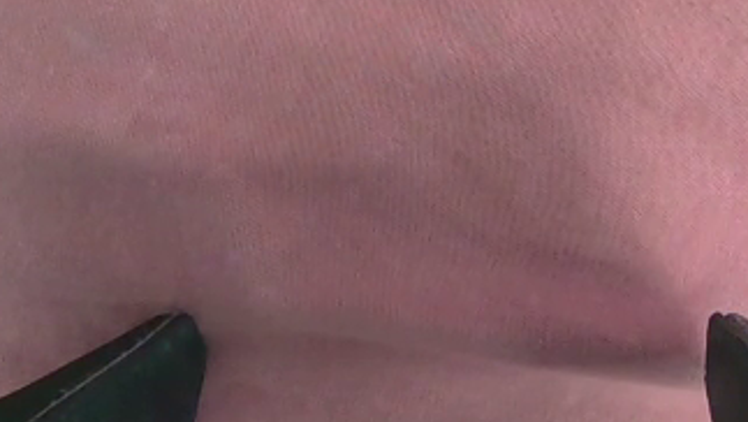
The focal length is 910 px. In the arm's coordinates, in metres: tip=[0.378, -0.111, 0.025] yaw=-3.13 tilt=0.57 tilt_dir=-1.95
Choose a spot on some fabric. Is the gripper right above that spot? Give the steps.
Fabric: pixel (445, 8)
Where the gripper would land: (437, 304)
Error right in the picture ≈ 0.003 m
Error up in the picture ≈ 0.051 m
Picture right, in the arm's axes = (cos(yaw), sin(yaw)) = (cos(-3.13), sin(-3.13)) = (-1.000, -0.012)
Picture up, in the arm's axes = (-sin(yaw), cos(yaw)) = (0.012, -1.000)
Move = error right × picture right + error up × picture up = 0.003 × (-1.000, -0.012) + 0.051 × (0.012, -1.000) = (-0.002, -0.051) m
Goal = tip + move = (0.378, -0.111) + (-0.002, -0.051) = (0.376, -0.162) m
Distance to move = √((-0.002)² + (-0.051)²) = 0.051 m
Lined up (within 0.02 m)? 0.051 ≥ 0.02, so no
